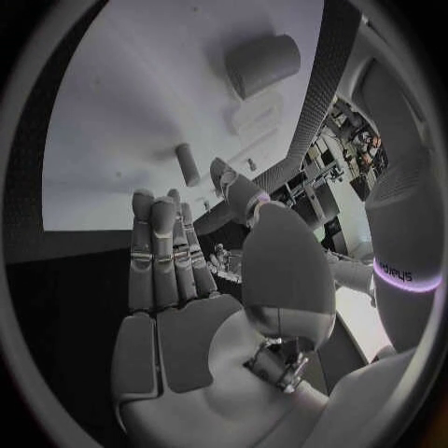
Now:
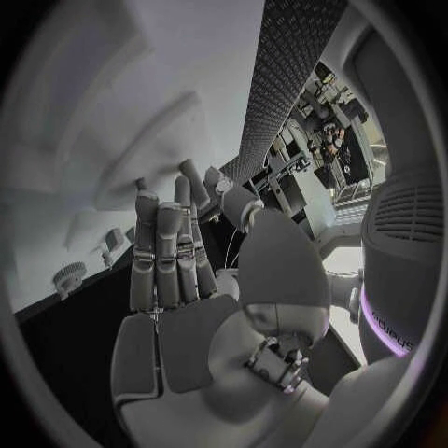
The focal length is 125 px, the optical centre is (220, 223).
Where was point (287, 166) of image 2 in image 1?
[321, 174]
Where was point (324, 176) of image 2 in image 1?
[359, 187]
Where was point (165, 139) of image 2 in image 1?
[263, 143]
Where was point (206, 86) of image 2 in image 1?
[281, 125]
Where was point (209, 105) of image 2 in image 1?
[280, 132]
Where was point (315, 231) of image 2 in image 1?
[350, 245]
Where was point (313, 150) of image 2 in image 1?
[348, 160]
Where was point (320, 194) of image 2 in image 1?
[356, 206]
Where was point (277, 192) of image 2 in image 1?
[312, 198]
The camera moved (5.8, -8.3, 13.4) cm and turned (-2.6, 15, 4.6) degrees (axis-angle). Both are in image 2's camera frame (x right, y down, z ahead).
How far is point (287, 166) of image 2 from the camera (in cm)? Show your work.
Match in image 1: (321, 174)
Lens distortion: too large to triangulate
Depth by eye ≈ 114.9 cm
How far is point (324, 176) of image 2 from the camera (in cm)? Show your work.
Match in image 1: (359, 187)
Lens distortion: too large to triangulate
Depth by eye ≈ 217.7 cm
